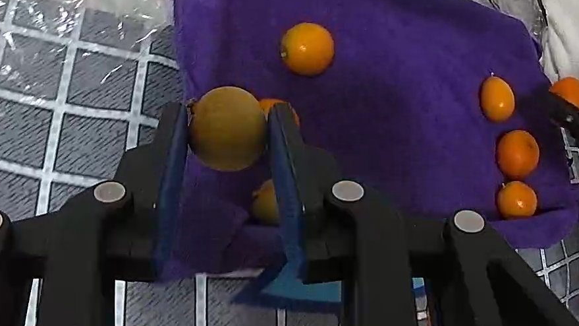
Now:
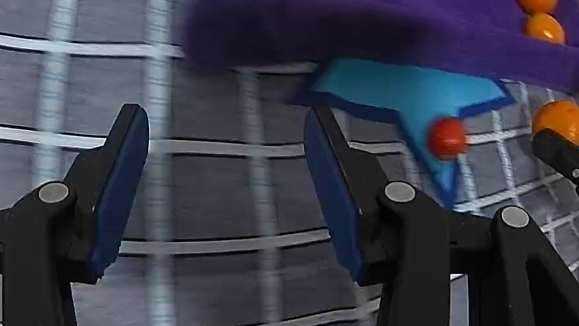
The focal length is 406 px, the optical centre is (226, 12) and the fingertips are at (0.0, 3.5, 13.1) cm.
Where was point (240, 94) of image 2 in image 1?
[196, 296]
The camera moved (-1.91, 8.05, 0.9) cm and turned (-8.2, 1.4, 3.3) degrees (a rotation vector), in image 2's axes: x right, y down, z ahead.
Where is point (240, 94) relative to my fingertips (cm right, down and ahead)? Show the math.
Match in image 1: (196, 296)
Lens distortion: too large to triangulate
Depth ≈ 17.2 cm
Right of the camera = (x - centre x) × depth / focal length = (240 - 226) × 17.2 / 406 = 0.6 cm
Down from the camera = (y - centre y) × depth / focal length = (94 - 12) × 17.2 / 406 = 3.5 cm
From the fingertips = (right, down, depth) - fingertips = (0.6, 3.5, 17.2) - (0.0, 3.5, 13.1) = (0.6, 0.0, 4.1) cm
If I closed now, would that point be between the fingertips? no
